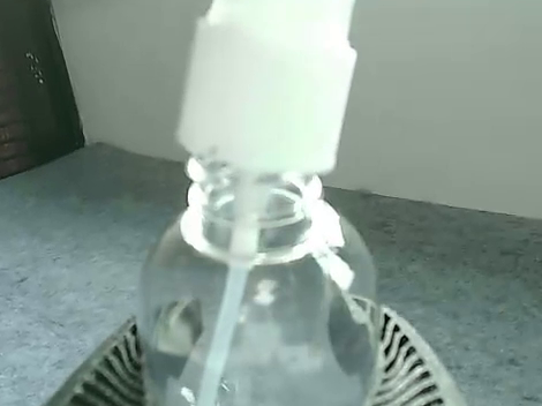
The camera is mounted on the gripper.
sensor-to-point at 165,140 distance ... 0.705 metres
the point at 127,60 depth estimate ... 0.687 metres
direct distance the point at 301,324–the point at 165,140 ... 0.642 metres
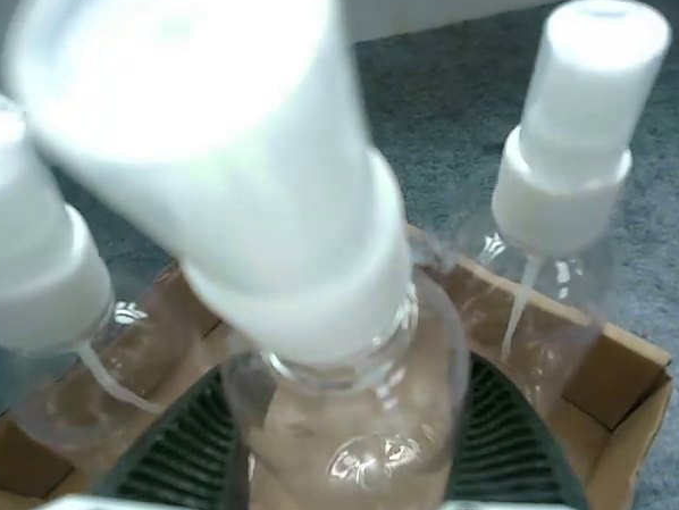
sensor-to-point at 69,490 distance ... 0.179 metres
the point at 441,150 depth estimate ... 0.279 metres
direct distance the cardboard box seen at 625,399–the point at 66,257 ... 0.165 metres
